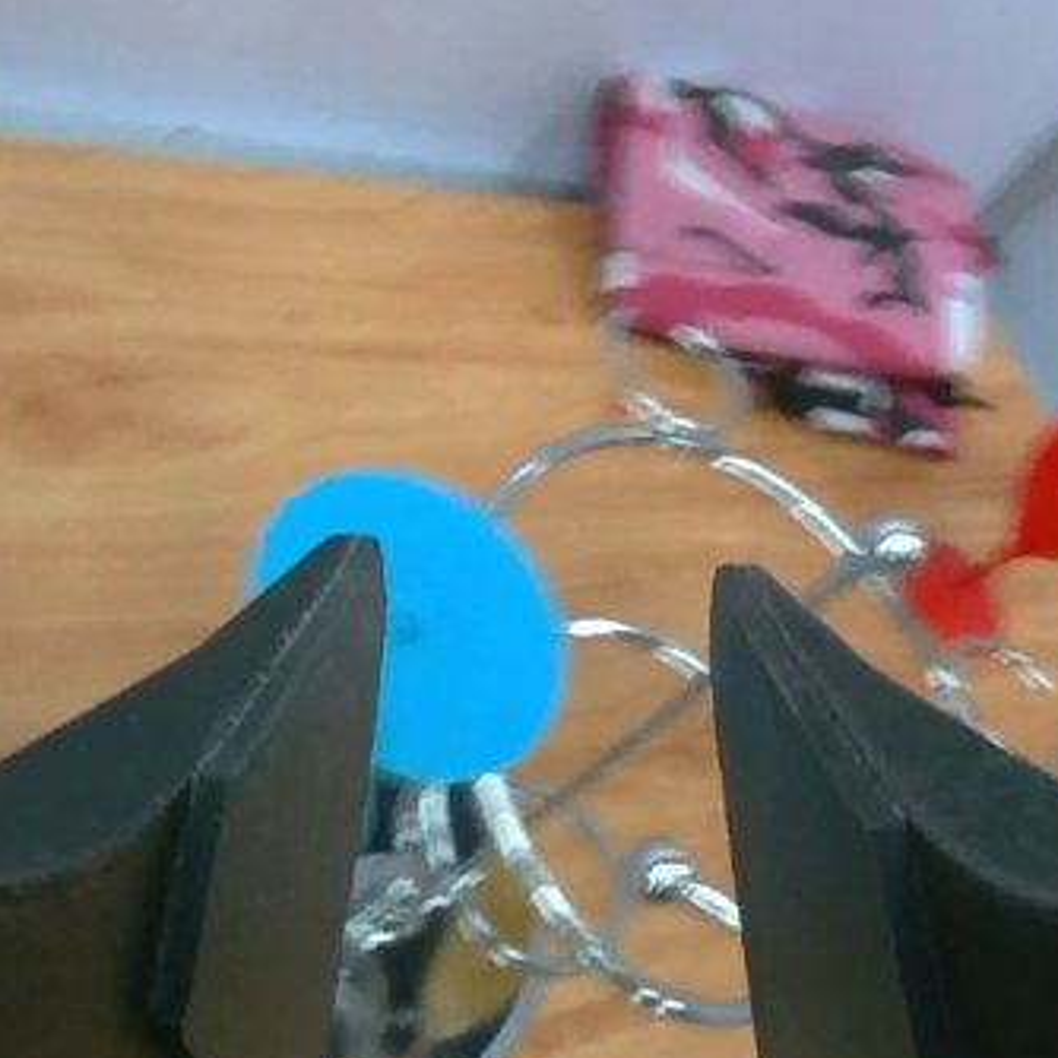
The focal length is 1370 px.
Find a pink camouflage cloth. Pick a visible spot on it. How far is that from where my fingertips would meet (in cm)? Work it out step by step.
Where the fingertips would meet: pixel (540, 580), depth ≈ 14.9 cm
Pink camouflage cloth: pixel (796, 245), depth ≈ 78.7 cm
Forward = object depth - fingertip depth = 78.7 - 14.9 = 63.8 cm
Right of the fingertips ≈ 14.4 cm
Down from the fingertips ≈ -11.3 cm
Distance = sqrt(forward^2 + right^2 + down^2) = sqrt(63.8^2 + 14.4^2 + (-11.3)^2) = 66.4 cm
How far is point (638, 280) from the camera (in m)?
0.754
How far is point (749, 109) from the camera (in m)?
0.805
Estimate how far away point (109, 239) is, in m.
0.633
